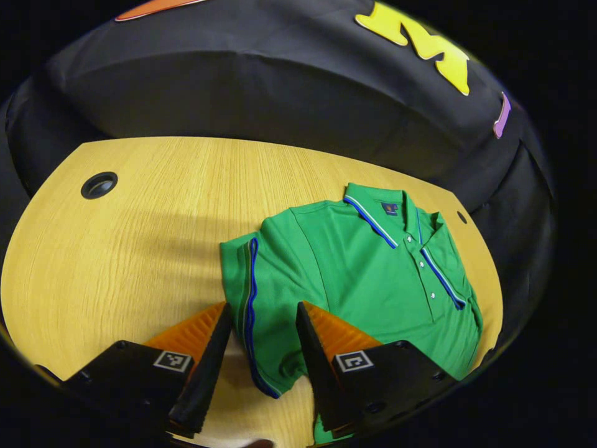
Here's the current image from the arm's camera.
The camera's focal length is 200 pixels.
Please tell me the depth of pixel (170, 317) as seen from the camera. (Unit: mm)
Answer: 104
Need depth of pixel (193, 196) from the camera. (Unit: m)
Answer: 0.183
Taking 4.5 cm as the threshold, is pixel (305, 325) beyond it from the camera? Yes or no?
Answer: yes
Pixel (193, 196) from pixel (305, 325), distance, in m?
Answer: 0.172
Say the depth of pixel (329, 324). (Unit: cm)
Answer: 10.9
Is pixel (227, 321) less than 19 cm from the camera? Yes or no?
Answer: yes
